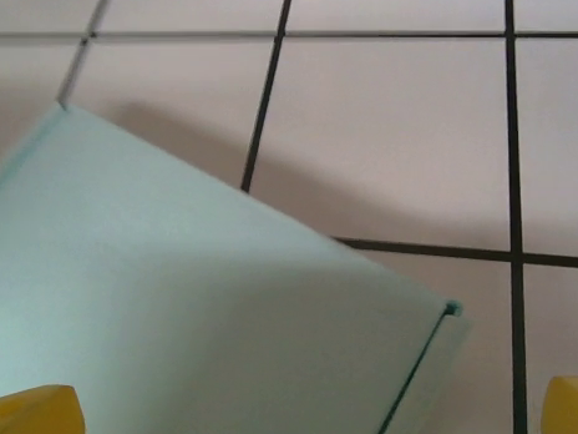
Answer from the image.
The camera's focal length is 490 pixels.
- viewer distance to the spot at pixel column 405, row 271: 7 inches
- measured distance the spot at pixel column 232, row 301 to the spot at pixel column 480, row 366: 3 inches
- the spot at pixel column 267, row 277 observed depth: 5 inches
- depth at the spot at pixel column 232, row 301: 5 inches
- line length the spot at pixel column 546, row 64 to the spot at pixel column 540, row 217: 3 inches
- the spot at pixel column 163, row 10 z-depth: 10 inches
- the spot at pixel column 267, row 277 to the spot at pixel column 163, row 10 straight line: 7 inches
